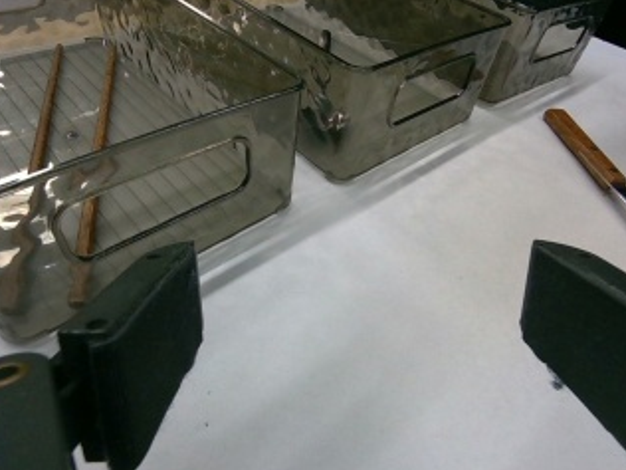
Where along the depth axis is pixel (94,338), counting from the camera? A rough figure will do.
6 centimetres
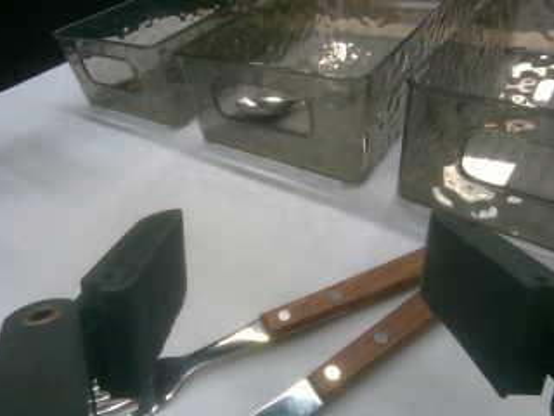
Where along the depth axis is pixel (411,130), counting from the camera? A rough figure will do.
20 centimetres
